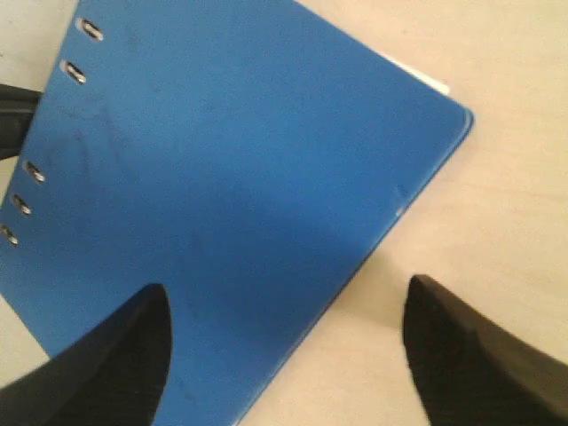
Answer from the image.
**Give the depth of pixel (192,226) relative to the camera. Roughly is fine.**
Around 154 mm

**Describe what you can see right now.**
A blue notebook or binder with metal rings along one edge lies at an angle on a pale, wood-like surface. Two dark gripper fingers reach in from the bottom of the view, and part of another dark object shows at the left edge.

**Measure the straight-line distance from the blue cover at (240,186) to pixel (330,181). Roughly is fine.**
Around 32 mm

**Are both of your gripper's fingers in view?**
Yes, both fingers are visible.

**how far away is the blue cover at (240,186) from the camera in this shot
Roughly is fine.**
Around 143 mm

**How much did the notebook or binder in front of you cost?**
I can't tell its price.

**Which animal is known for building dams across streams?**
Beavers are known for building dams across streams.

